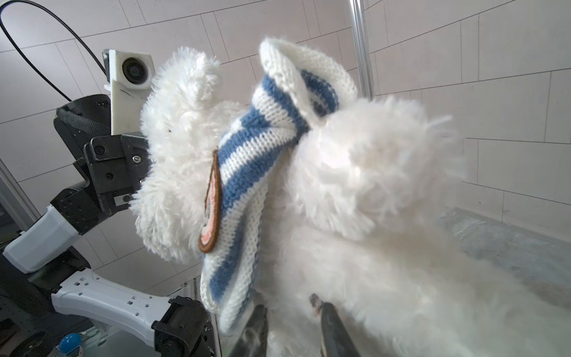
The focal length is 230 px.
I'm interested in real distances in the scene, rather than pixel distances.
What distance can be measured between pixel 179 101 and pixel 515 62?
0.654m

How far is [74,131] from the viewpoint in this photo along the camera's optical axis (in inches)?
10.78

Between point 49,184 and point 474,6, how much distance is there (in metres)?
1.072

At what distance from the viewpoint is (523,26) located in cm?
44.9

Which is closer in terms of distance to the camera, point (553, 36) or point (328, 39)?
point (553, 36)

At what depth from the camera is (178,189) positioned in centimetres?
14.6

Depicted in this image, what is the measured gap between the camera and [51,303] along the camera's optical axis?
387mm

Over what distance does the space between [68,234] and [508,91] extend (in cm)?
83.8

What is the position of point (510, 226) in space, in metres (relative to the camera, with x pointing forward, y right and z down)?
(0.553, 0.547, 0.109)

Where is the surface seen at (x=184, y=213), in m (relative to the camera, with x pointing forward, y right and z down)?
(0.142, -0.061, 0.020)

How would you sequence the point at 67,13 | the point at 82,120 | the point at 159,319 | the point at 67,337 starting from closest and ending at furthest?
the point at 82,120
the point at 159,319
the point at 67,13
the point at 67,337

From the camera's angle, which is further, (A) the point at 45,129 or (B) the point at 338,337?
(A) the point at 45,129

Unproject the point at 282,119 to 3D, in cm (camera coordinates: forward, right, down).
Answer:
(9.2, -0.1, -2.1)

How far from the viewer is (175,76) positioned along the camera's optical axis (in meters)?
0.155

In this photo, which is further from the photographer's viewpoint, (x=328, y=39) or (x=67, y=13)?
(x=328, y=39)

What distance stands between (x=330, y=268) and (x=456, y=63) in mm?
694

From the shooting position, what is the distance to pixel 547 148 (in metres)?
0.474

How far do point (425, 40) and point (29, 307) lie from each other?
0.980 meters

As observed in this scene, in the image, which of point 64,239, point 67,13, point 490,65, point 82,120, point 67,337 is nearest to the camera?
point 82,120

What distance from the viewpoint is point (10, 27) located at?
53.3 cm

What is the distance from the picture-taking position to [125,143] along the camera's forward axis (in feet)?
0.726

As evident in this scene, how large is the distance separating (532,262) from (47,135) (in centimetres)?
111.9

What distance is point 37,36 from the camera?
551 mm
